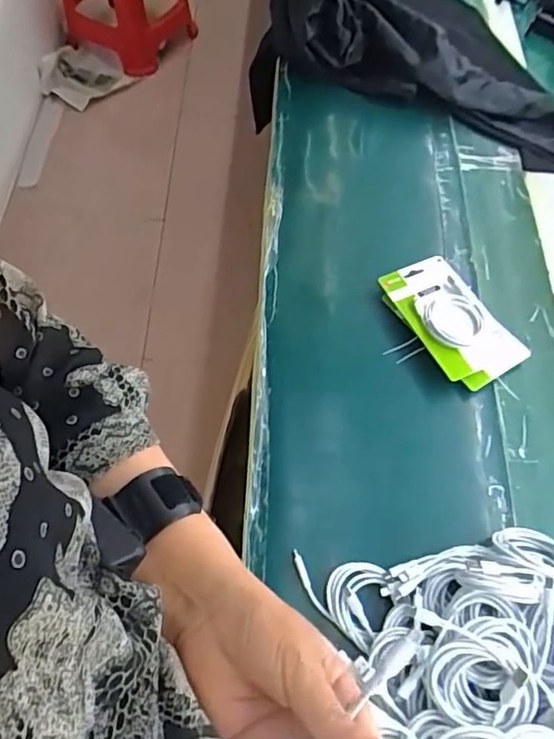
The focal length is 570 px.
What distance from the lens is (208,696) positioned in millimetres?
305

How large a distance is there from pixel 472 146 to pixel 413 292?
0.347 meters

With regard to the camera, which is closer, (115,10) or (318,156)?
(318,156)

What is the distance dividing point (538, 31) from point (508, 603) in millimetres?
1012

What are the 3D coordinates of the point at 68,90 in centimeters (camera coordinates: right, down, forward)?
(-70.0, -93.5, 191.8)

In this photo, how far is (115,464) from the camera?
33.8cm

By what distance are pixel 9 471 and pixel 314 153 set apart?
85.6 cm

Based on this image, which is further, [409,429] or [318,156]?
[318,156]

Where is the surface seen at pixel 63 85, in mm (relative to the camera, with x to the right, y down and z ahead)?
(-721, -960, 1933)

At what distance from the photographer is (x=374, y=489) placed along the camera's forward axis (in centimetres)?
65.4

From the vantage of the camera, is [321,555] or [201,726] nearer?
[201,726]

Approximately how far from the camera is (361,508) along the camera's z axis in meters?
0.638

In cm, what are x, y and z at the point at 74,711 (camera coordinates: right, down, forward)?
(-7.1, 12.0, 20.1)

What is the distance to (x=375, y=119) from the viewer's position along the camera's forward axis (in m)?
0.970

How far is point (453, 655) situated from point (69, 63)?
221.4 cm

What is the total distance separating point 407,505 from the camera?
2.097 ft

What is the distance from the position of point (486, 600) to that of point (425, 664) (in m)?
0.086

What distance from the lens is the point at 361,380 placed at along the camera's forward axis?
28.76 inches

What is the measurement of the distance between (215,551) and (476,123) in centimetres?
88.3

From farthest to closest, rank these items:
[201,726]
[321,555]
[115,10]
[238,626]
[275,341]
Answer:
1. [115,10]
2. [275,341]
3. [321,555]
4. [201,726]
5. [238,626]

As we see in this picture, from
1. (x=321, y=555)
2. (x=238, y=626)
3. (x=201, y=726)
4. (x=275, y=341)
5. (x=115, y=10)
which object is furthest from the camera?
(x=115, y=10)

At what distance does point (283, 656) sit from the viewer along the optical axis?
0.937 ft

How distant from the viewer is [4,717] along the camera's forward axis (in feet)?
0.560
